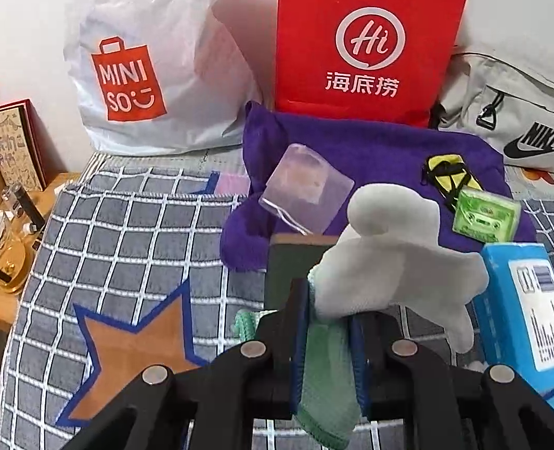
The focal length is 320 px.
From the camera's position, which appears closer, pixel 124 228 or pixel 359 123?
pixel 124 228

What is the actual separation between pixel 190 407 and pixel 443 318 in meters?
0.09

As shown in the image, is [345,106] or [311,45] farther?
[345,106]

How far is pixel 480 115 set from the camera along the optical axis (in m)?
0.38

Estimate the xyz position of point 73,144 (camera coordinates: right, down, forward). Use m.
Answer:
(-0.470, -0.170, 0.601)

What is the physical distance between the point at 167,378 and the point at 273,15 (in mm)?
473

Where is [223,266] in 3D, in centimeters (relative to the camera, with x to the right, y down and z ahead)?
(-5.2, 4.0, 30.7)

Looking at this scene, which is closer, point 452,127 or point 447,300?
point 447,300

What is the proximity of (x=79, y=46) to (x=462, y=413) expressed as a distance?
0.42 meters

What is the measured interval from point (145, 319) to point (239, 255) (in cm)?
11.0

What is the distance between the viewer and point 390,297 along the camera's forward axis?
102mm

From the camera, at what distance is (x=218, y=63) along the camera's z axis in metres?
0.32

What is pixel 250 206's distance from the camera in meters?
0.31

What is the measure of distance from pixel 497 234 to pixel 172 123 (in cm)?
38.8

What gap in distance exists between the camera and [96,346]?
25.1 cm

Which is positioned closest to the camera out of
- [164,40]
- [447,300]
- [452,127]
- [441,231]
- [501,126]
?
[447,300]

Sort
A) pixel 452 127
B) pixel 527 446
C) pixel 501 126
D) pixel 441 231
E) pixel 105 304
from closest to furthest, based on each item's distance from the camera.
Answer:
pixel 527 446, pixel 105 304, pixel 441 231, pixel 501 126, pixel 452 127

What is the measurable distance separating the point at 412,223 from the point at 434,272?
0.065ft

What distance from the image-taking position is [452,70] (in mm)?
390

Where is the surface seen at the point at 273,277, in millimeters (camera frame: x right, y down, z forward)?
(-3, 39, 241)

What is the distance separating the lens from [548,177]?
1.357 ft

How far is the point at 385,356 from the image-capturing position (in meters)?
0.07

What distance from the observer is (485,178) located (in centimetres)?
37.2
